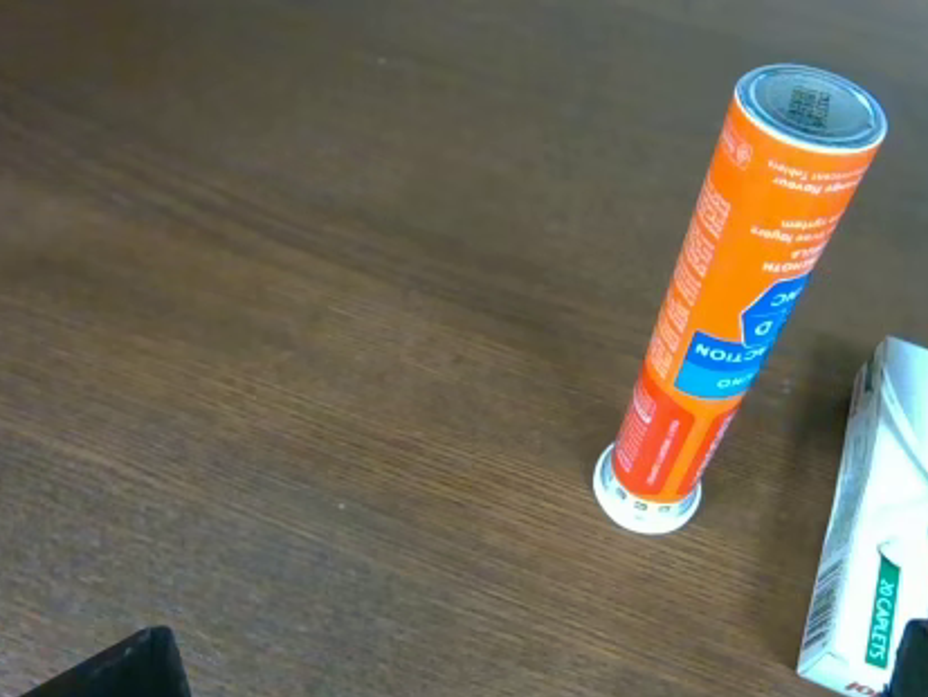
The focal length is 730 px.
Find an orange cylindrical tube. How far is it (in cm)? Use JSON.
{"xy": [805, 124], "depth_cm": 13.0}
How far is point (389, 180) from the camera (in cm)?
31.9
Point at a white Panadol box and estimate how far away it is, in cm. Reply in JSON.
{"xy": [926, 542], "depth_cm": 20.7}
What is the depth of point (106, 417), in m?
0.235
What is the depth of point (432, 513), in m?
0.227
